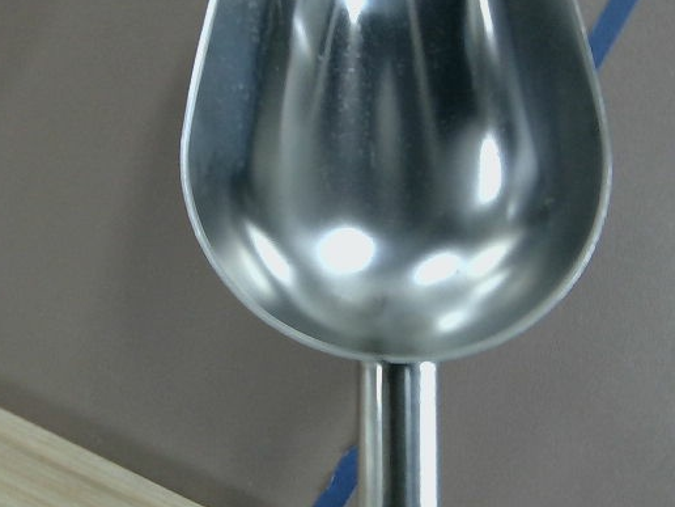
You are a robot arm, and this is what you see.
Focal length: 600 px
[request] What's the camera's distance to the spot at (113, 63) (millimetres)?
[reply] Somewhere near 229 mm.
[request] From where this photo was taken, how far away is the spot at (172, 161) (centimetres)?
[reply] The camera is 22.9 cm from the spot at (172, 161).
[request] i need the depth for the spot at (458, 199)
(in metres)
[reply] 0.138 m from the camera.
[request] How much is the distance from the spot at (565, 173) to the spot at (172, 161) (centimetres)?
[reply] That's roughly 14.7 cm.
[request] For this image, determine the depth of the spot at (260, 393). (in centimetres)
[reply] 23.0 cm from the camera.
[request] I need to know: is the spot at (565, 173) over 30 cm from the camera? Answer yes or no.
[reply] no
